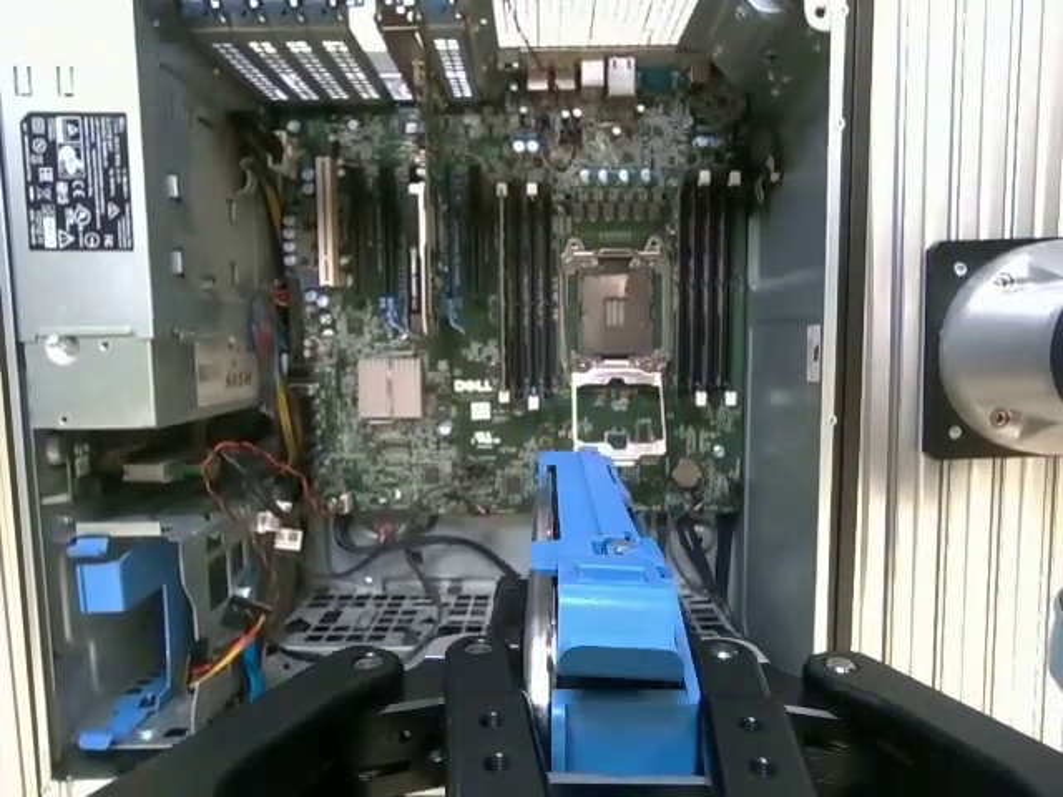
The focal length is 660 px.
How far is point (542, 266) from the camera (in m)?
0.457
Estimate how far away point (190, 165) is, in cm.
35.2
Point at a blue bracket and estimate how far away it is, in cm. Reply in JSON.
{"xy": [622, 631], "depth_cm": 10.2}
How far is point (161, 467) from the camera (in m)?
0.389
